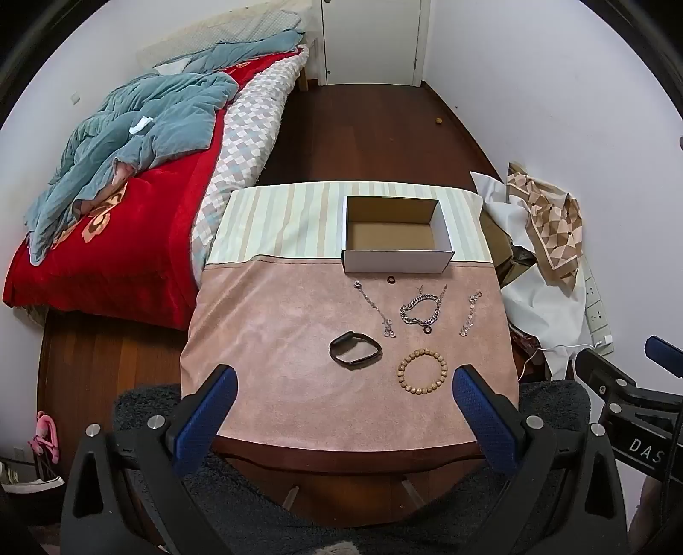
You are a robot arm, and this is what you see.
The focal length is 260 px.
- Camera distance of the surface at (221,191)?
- 53.4 centimetres.
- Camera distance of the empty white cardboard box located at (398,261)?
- 42.0 centimetres.
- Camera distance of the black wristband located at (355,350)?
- 39.8 centimetres.
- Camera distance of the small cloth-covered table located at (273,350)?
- 39.8 centimetres.
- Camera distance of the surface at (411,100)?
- 167.0 centimetres.
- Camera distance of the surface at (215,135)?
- 61.7 centimetres.
